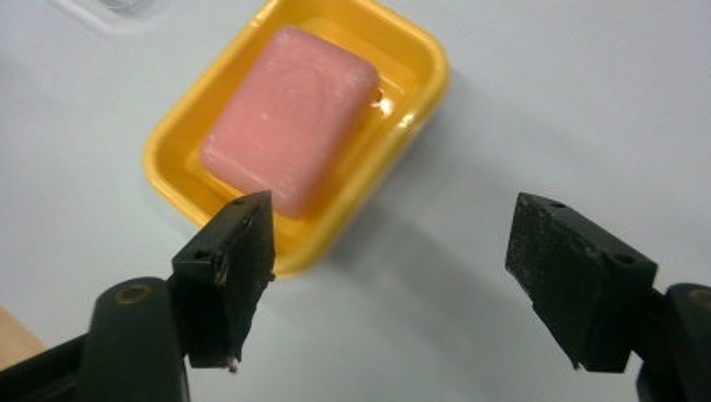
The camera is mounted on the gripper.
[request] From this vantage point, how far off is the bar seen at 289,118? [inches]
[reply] Approximately 6.0 in.
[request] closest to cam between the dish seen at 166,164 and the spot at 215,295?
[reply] Looks like the spot at 215,295.
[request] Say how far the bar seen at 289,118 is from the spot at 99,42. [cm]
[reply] ~15.1 cm
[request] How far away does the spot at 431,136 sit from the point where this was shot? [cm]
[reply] Approximately 19.3 cm.
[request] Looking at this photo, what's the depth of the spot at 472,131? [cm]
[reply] Maybe 19.2 cm.
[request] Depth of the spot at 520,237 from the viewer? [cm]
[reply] Its depth is about 9.6 cm.
